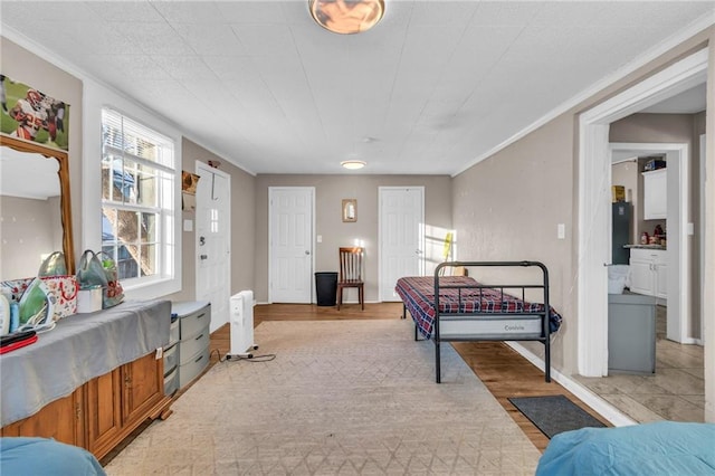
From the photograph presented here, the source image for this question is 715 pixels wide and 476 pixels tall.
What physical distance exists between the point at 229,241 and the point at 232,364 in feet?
6.62

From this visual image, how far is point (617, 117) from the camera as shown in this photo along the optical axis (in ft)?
7.45

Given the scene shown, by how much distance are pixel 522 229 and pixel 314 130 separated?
241cm

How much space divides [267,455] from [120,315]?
45.1 inches

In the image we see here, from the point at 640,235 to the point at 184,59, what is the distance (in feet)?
23.4

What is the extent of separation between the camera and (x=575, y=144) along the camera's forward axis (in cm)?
250

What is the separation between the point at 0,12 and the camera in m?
1.48

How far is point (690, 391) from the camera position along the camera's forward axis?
226cm

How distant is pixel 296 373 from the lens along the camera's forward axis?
2746 millimetres

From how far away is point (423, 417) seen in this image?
2082 millimetres

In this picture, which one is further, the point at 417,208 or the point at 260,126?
the point at 417,208

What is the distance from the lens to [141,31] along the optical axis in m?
1.63

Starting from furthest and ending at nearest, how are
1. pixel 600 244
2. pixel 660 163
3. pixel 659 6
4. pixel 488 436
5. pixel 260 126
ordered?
pixel 660 163 → pixel 260 126 → pixel 600 244 → pixel 488 436 → pixel 659 6

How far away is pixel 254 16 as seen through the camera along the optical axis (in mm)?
1499

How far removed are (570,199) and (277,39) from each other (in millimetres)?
2466

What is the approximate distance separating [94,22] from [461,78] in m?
2.12

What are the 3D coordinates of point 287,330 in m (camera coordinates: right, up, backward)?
(-0.90, -1.19, -3.99)

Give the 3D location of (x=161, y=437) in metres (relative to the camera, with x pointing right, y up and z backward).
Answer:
(-1.20, -1.22, -1.89)

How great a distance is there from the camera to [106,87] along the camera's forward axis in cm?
222

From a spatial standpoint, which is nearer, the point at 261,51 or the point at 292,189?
the point at 261,51

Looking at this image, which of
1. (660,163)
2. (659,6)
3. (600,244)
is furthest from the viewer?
(660,163)

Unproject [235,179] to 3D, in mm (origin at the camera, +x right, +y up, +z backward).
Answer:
(-1842, 883, -4656)

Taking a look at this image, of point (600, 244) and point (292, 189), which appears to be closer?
point (600, 244)
